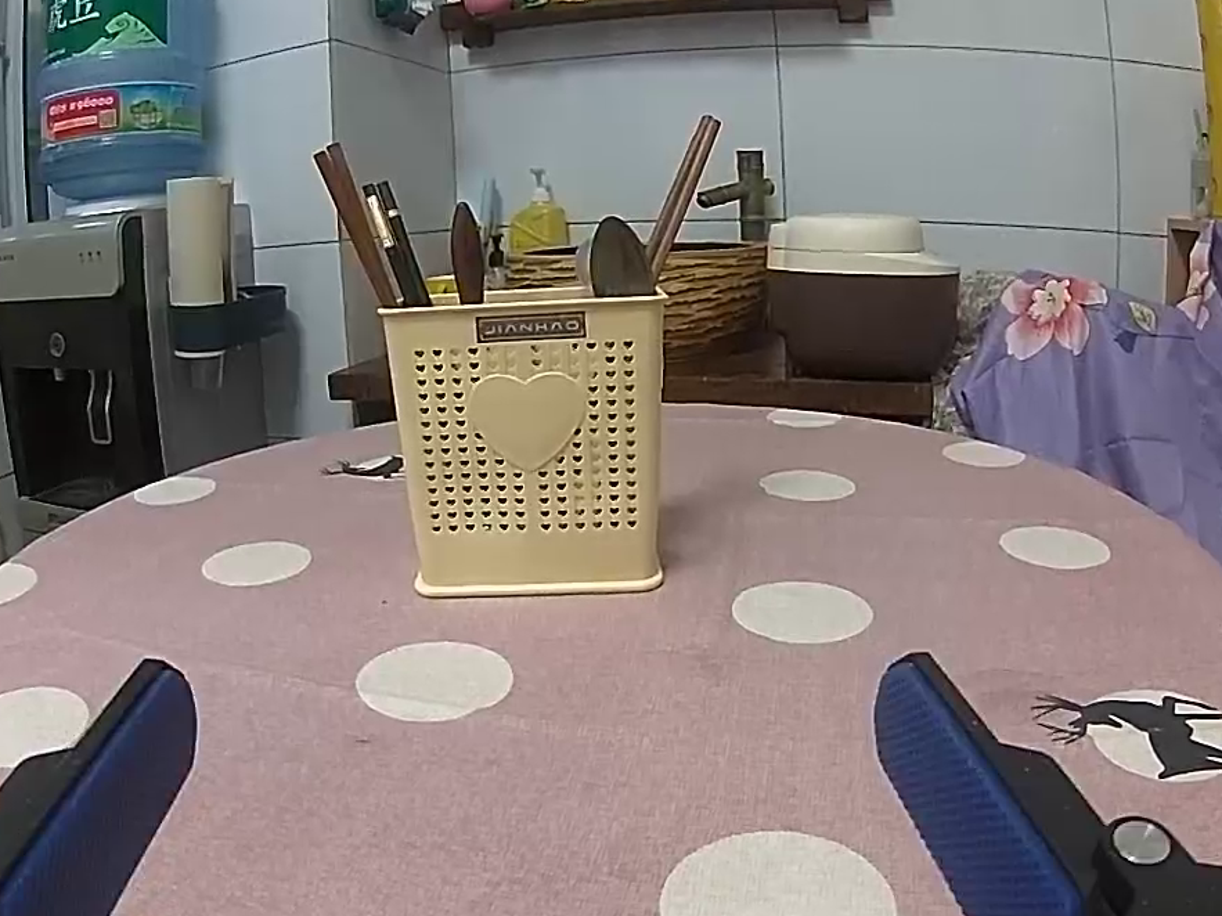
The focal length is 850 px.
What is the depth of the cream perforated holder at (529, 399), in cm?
44.9
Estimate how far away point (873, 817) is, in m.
0.251
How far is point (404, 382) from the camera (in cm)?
42.3
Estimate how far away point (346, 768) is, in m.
0.301
